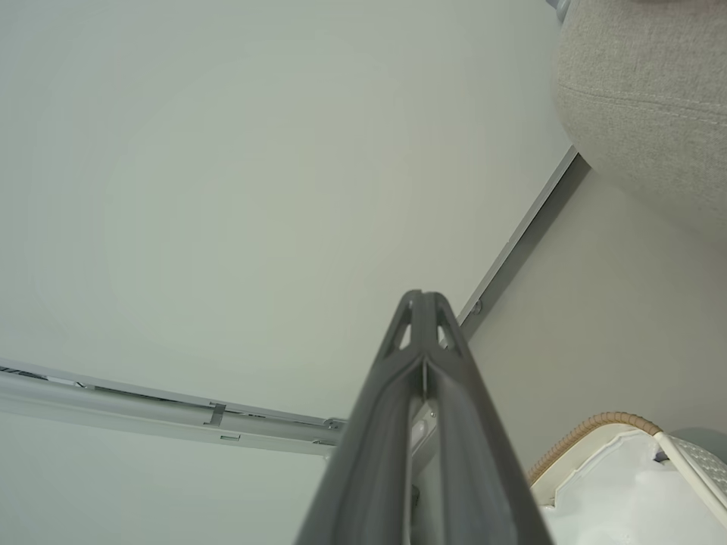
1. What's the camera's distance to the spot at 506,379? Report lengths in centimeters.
69.9
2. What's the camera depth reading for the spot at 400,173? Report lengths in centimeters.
62.5
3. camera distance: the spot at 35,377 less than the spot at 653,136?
No
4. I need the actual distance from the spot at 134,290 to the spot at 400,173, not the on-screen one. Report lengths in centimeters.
50.6
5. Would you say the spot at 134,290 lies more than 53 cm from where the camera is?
Yes
